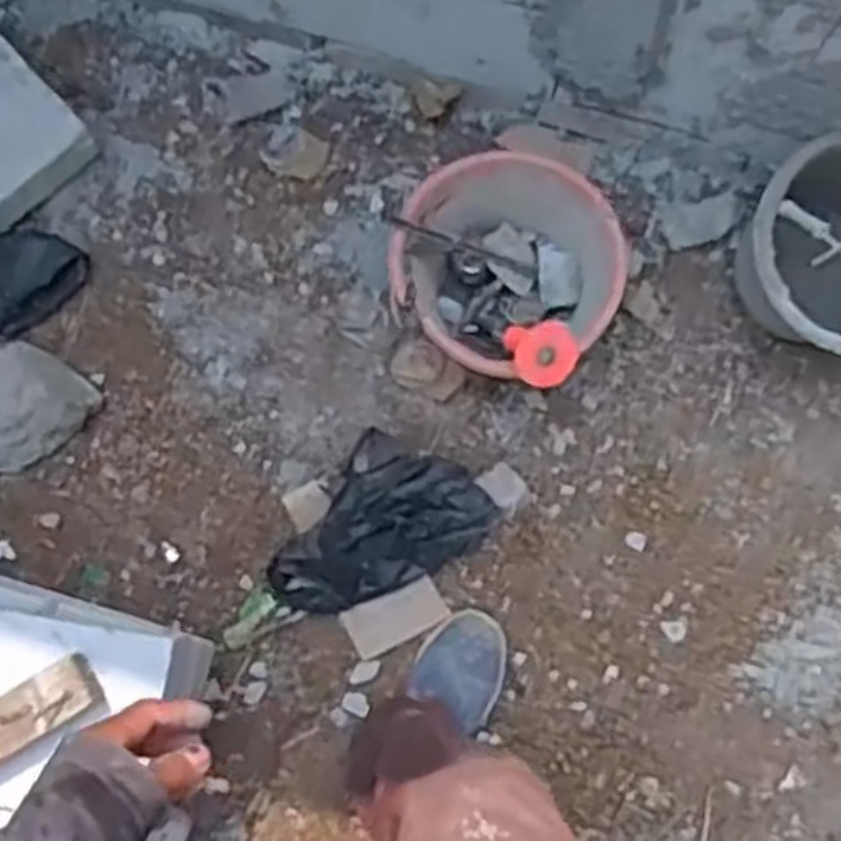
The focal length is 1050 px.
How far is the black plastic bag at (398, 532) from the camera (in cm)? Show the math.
Edge pixels: (437, 455), (319, 615)
True span ~ 25.6 cm
Span in pixels = sqrt((437 - 319)**2 + (615 - 455)**2) = 199 px
Distance = focal length * true span / span in pixels = 1050 * 25.6 / 199 = 135.1 cm
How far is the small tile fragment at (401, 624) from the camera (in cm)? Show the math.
Edge pixels: (350, 641), (443, 597)
True span ~ 13.1 cm
Span in pixels = sqrt((443 - 350)**2 + (641 - 597)**2) = 103 px
Distance = focal length * true span / span in pixels = 1050 * 13.1 / 103 = 133.5 cm
